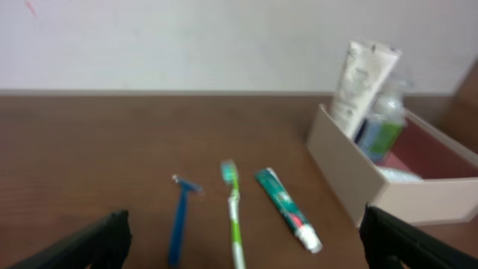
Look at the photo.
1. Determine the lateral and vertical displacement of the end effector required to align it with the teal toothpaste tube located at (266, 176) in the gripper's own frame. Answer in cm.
4.0cm to the right, 15.2cm down.
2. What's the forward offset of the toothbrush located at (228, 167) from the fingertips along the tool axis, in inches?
10.4in.
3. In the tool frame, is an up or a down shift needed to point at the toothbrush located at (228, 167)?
Down.
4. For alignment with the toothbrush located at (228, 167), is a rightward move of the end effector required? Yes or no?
No.
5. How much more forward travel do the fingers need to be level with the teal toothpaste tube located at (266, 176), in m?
0.240m.
